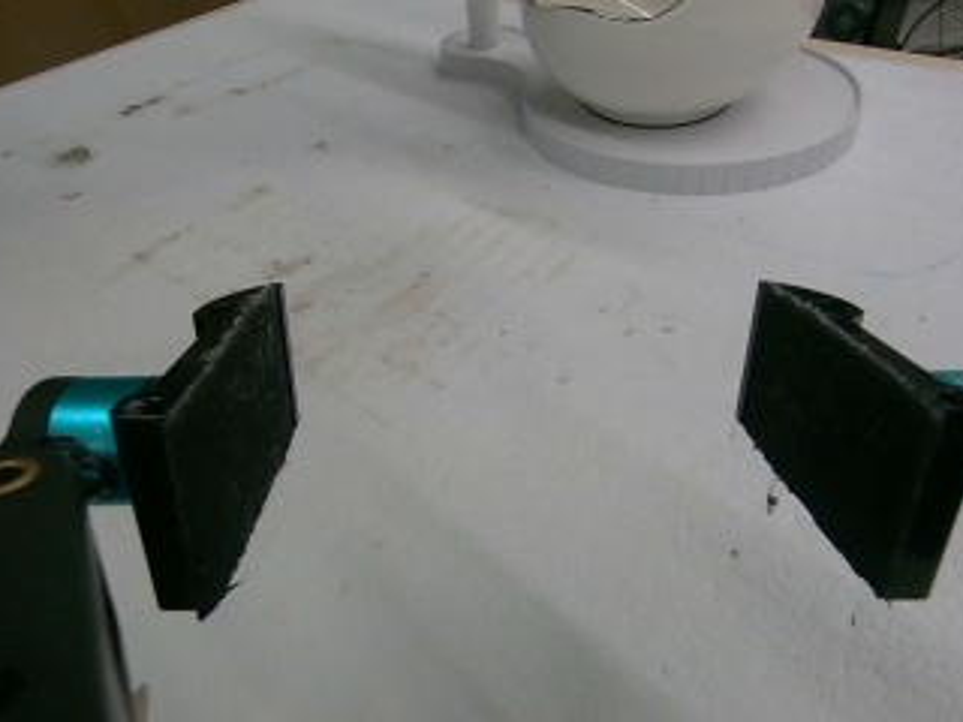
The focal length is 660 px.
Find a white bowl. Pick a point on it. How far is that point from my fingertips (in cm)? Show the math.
Where the fingertips would meet: at (517, 398), depth ≈ 11.2 cm
White bowl: at (663, 67), depth ≈ 27.2 cm
Ahead = object depth - fingertip depth = 27.2 - 11.2 = 16.0 cm
Right of the fingertips ≈ 7.4 cm
Down from the fingertips ≈ -12.9 cm
Total distance = sqrt(ahead^2 + right^2 + down^2) = sqrt(16.0^2 + 7.4^2 + (-12.9)^2) = 21.8 cm
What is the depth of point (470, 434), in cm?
20.4
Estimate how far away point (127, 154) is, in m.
0.390
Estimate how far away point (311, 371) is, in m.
0.234
